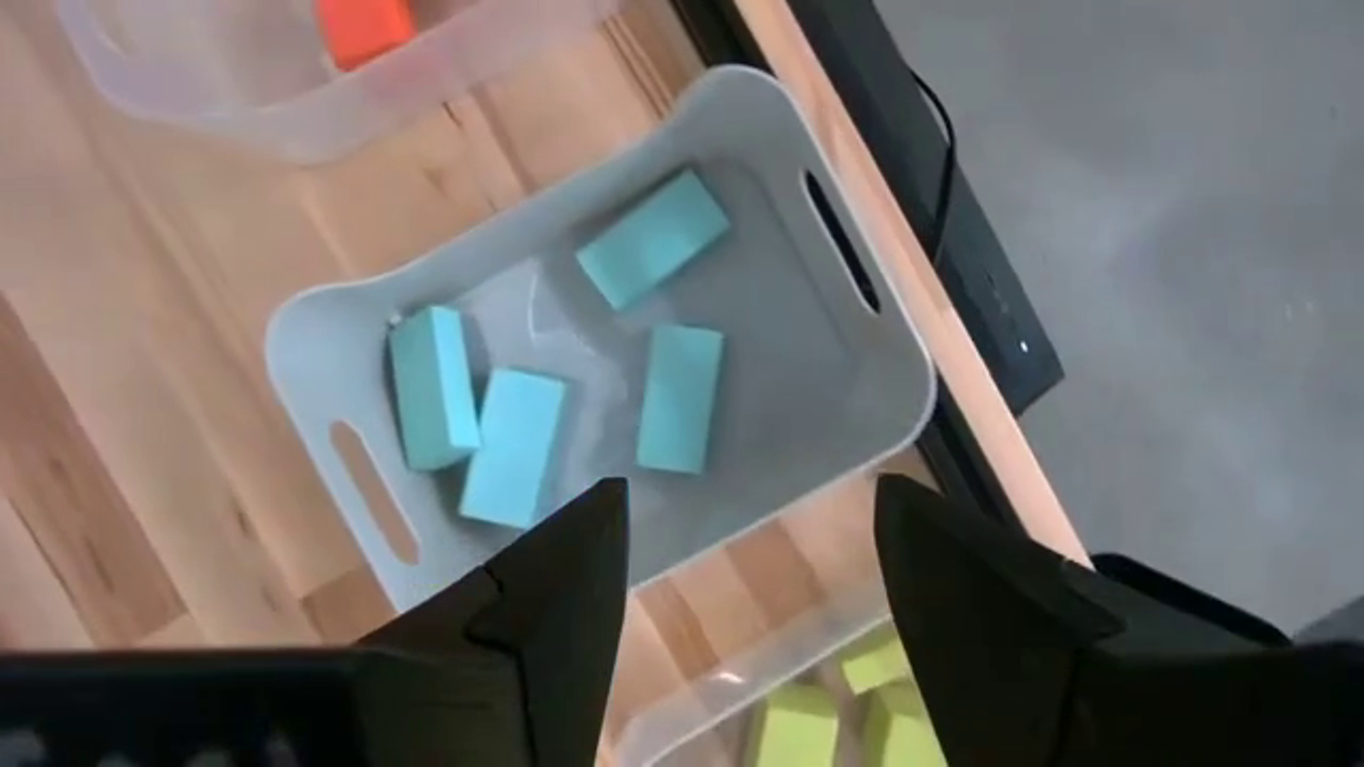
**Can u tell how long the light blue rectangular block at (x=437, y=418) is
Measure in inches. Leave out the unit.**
2.5

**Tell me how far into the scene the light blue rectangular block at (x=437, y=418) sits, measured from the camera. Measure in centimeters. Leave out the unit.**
26.5

